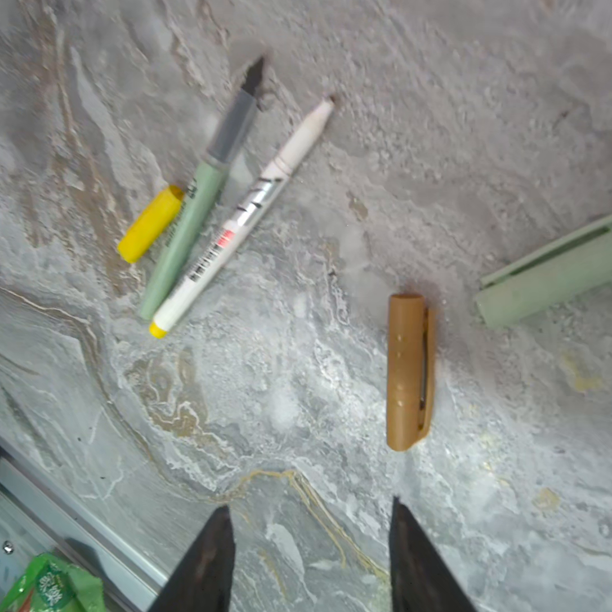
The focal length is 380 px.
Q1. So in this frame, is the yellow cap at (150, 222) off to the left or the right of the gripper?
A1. left

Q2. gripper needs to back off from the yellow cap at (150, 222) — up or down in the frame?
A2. down

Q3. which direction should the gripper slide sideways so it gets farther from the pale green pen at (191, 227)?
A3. right

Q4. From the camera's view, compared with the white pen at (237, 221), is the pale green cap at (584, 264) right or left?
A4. right

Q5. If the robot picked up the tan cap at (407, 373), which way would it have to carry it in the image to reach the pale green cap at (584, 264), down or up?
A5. up

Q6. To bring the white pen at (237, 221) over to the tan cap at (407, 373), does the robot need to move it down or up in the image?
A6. down

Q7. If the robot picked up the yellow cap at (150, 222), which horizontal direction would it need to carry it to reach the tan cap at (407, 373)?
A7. right

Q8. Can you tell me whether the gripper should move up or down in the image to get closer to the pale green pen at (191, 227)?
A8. up

